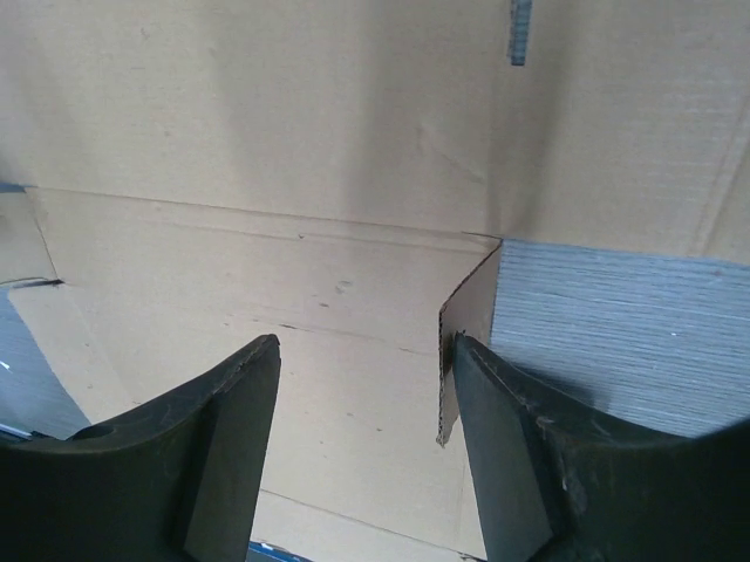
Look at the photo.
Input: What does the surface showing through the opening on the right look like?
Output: It is bluish grey with fine, streaky lines running across it.
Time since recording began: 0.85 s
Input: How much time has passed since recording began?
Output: 0.85 seconds have passed since recording began.
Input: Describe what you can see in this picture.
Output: Two dark gripper fingers reach over a creased, flattened piece of brown cardboard with a flap sticking up, lying on a streaky blue-grey surface.
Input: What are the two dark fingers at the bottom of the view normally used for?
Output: They are normally used for gripping and holding objects.
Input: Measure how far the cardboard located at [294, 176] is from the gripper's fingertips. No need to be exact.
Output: 8 cm
